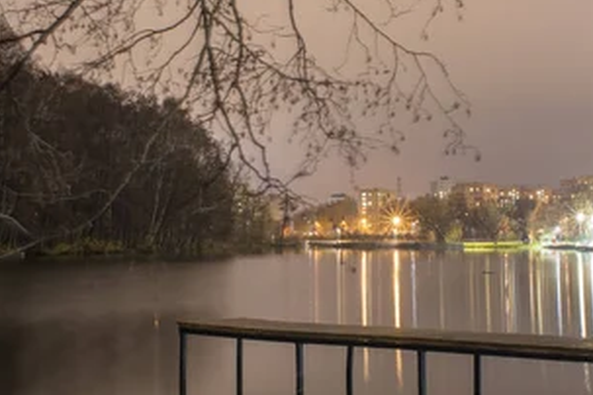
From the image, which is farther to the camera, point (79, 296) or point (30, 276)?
point (30, 276)

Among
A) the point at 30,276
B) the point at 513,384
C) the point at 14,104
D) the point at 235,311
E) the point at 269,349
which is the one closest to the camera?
the point at 14,104

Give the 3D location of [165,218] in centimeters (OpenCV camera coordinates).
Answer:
(-43, 7, 298)

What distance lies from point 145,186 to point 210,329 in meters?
9.08

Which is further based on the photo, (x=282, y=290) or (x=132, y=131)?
(x=282, y=290)

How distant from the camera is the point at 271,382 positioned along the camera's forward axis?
14.8m

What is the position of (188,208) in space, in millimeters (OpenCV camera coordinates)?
(-345, 35, 2889)

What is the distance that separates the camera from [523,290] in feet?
116

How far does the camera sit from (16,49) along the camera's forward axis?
8.27 ft

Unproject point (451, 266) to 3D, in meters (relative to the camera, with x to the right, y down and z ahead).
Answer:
(10.48, 4.71, 59.71)

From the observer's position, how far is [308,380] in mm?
14674

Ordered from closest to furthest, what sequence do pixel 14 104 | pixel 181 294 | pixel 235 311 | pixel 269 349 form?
pixel 14 104 < pixel 269 349 < pixel 235 311 < pixel 181 294

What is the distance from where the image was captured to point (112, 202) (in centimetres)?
245

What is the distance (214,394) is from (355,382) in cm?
224

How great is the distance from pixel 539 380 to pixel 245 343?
24.2ft

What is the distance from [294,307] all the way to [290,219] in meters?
27.0

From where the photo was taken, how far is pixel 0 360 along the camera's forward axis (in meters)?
17.9

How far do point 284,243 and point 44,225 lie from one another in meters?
1.20

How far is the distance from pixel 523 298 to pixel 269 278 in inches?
722

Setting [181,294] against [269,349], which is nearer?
[269,349]

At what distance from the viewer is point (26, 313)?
87.0 feet

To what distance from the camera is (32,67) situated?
2.58 m

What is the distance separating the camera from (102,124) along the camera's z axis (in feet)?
9.49
